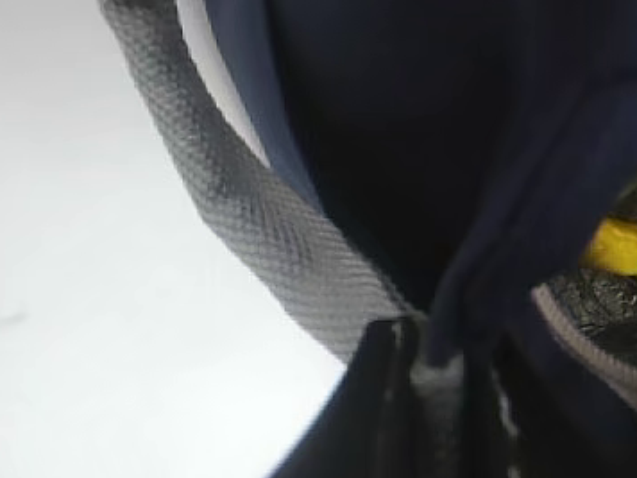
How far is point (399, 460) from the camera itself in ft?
0.29

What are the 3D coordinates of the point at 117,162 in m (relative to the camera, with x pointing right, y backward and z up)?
(-0.073, -0.332, 0.029)

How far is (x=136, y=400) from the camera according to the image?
0.35 m

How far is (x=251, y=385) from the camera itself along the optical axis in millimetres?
356

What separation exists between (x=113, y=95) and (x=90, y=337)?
92mm

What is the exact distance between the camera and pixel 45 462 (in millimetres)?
359

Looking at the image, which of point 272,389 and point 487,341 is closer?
point 487,341

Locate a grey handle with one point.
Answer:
[219, 192]

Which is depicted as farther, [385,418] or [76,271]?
[76,271]

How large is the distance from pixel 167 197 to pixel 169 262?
2.5 centimetres

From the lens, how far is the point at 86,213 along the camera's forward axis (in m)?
0.34

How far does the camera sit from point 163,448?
36.0 cm

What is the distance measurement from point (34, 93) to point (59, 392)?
0.11m

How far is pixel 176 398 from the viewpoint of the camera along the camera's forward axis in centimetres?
35.6

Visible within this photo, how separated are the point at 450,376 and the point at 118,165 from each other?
0.25 m

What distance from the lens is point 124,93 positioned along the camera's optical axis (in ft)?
1.06

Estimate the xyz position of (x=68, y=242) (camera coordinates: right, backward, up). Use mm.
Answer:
(-91, -338, -1)
